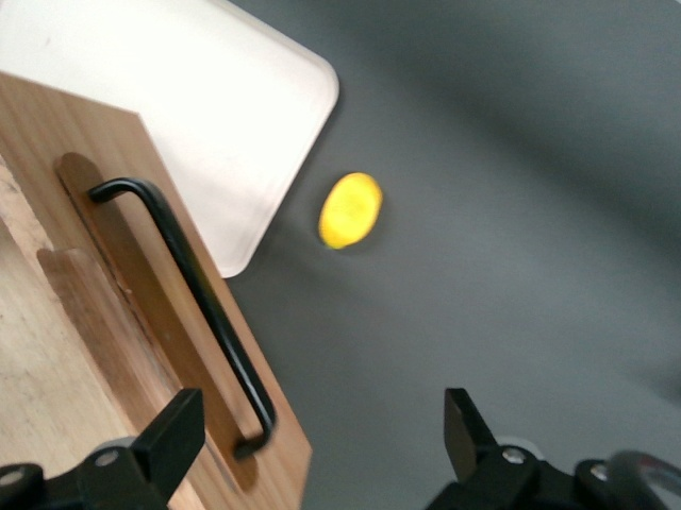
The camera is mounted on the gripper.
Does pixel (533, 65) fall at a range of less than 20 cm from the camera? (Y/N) N
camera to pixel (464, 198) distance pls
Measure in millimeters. 451 mm
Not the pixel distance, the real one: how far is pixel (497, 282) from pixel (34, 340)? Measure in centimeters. 42.5 cm
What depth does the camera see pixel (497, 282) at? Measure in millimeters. 468 mm
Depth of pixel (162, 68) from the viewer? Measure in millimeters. 442 mm
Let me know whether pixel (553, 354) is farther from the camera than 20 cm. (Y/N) Y
